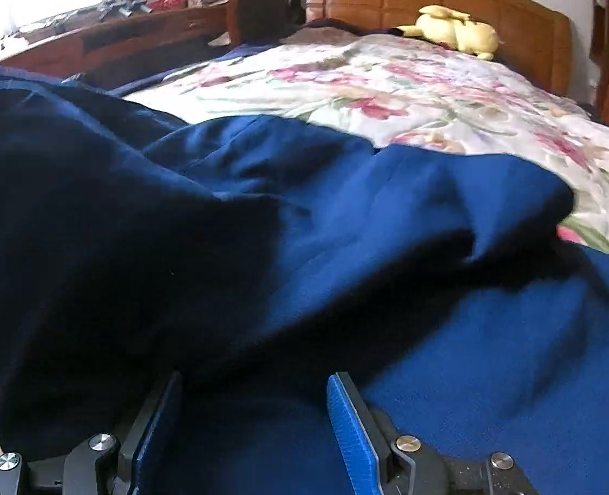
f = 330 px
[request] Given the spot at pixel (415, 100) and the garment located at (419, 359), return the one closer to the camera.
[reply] garment located at (419, 359)
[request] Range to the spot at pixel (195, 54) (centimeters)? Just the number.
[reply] 145.7
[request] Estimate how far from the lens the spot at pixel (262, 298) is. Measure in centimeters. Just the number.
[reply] 13.8
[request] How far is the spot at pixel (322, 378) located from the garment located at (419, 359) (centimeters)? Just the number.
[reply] 4.5
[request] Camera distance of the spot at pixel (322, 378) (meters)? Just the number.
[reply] 0.127
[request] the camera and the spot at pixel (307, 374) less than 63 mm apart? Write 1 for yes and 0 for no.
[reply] 0
